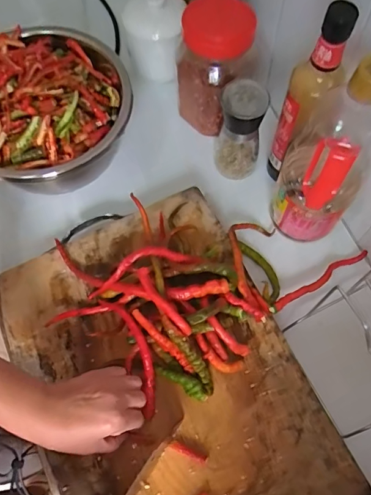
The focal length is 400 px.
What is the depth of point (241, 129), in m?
0.543
